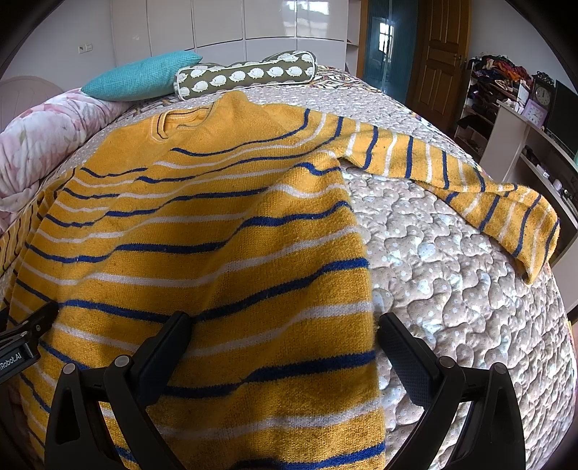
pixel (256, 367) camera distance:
3 inches
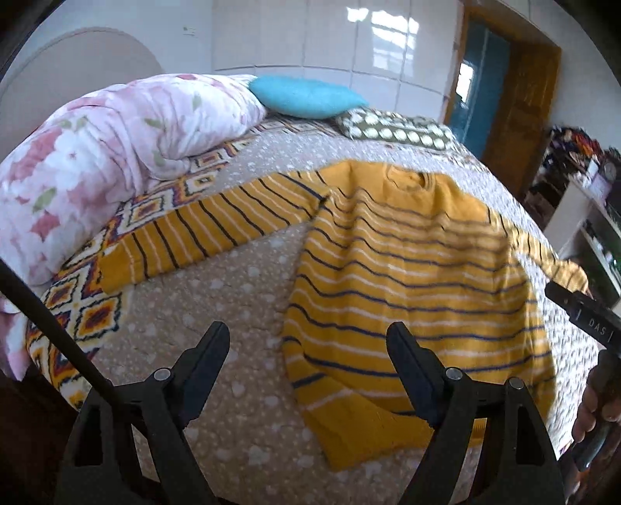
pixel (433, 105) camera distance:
65 inches
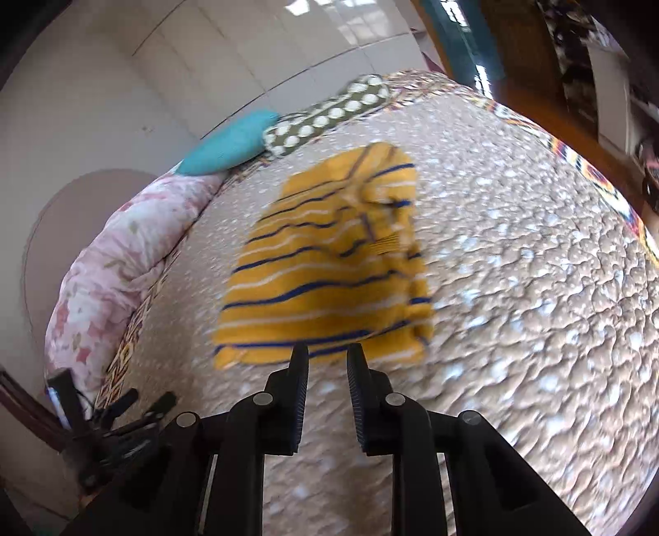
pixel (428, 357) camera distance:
6 inches
